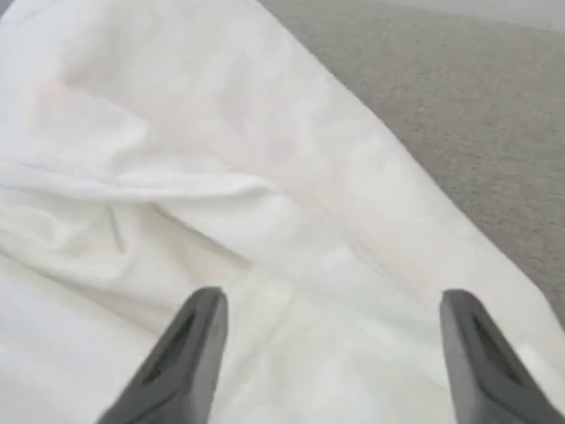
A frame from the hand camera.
How far off is the spot at pixel column 225, row 27 from whoever took this picture? Use centimeters. Number only.

22.2

How far away from the viewer does the spot at pixel column 371, row 56 sit? Use centimeters. Number only.

31.6

How far away does the spot at pixel column 313, row 276 sit from the point where this was shot? Use centimeters. Number only.

17.2

Guess how far the spot at pixel column 15, row 147 is from the lens. Use centimeters. Number only.

18.5

What's the depth of the spot at pixel column 398, row 282 in this frame? Use centimeters. Number only.

18.6

Depth estimate for the spot at pixel column 52, row 112, please. Use centimeters. Number only.

18.6

